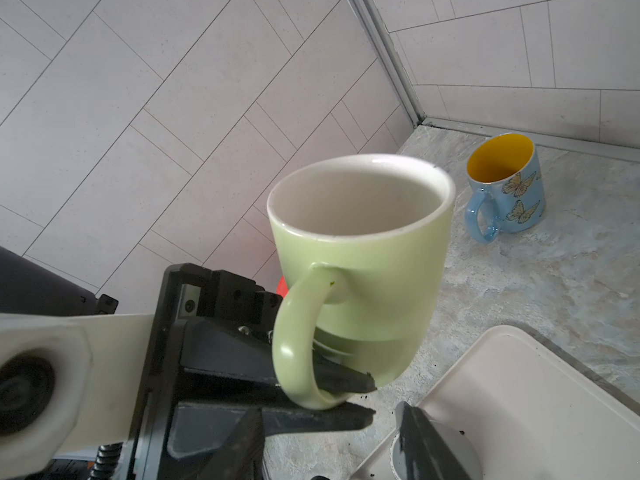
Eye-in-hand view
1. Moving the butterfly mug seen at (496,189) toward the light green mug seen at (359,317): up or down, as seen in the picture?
Down
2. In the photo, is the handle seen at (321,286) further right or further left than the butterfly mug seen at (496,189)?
Left
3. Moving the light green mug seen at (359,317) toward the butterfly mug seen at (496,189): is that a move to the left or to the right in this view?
Right
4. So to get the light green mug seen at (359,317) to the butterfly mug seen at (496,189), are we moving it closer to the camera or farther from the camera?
Farther
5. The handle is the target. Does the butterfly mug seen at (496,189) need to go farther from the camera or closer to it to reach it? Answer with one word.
Closer
